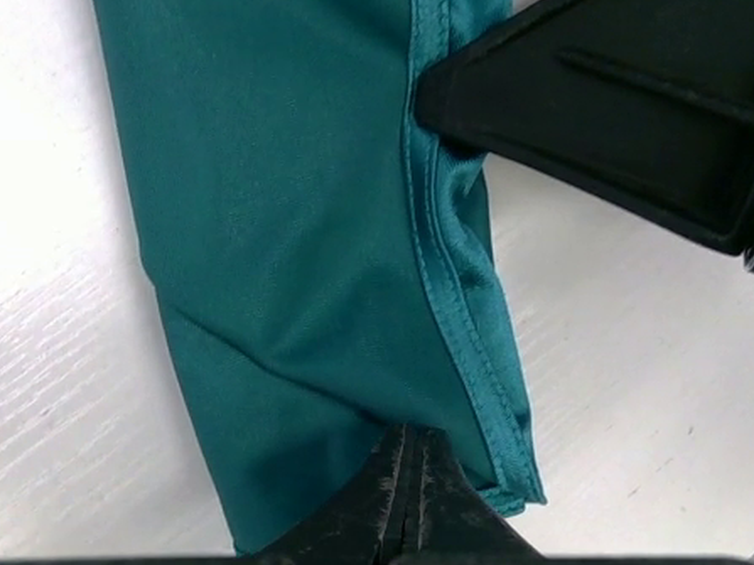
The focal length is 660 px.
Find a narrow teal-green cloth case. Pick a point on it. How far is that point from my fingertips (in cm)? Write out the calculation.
Where the fingertips would meet: at (417, 437), depth ≈ 14.9 cm
Narrow teal-green cloth case: at (316, 236), depth ≈ 15.3 cm
Ahead = object depth − fingertip depth = 15.3 − 14.9 = 0.4 cm
Right of the fingertips ≈ -2.4 cm
Down from the fingertips ≈ -4.6 cm
Total distance = √(ahead² + right² + down²) = √(0.4² + (-2.4)² + (-4.6)²) = 5.2 cm
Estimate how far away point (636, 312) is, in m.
0.21
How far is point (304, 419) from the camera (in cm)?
15.8
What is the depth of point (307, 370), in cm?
15.5
